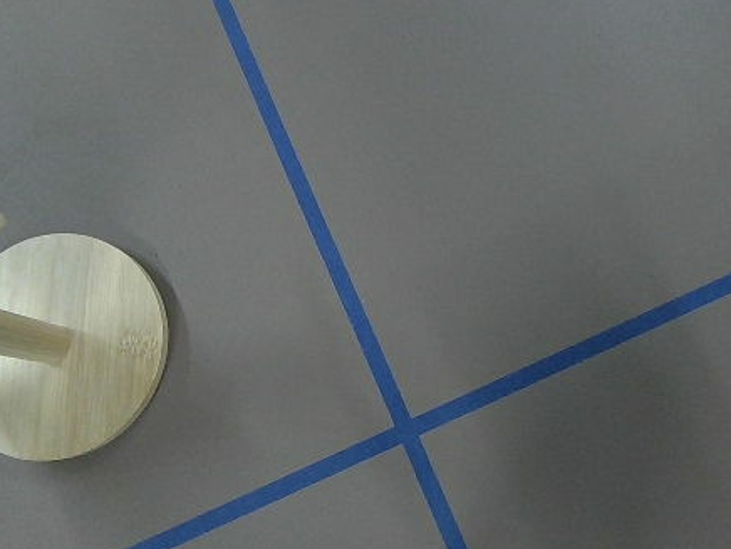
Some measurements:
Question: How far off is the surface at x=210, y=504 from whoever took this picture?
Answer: Roughly 435 millimetres.

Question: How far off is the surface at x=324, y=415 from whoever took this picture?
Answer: Roughly 438 millimetres.

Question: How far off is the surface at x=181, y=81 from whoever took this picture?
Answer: Roughly 487 millimetres.

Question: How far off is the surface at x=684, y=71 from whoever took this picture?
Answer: Roughly 452 millimetres.

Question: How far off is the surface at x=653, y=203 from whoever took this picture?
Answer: Roughly 439 millimetres.

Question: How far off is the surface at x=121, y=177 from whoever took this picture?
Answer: Roughly 479 millimetres.

